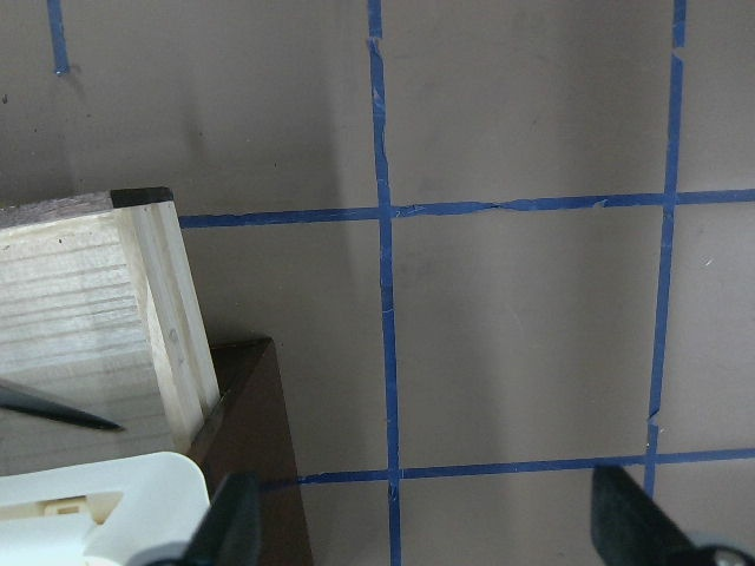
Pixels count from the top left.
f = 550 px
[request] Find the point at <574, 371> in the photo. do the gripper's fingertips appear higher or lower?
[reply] lower
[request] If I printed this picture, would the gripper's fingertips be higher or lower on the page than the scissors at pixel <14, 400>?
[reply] lower
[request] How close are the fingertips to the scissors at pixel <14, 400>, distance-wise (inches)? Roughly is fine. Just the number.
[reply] 12
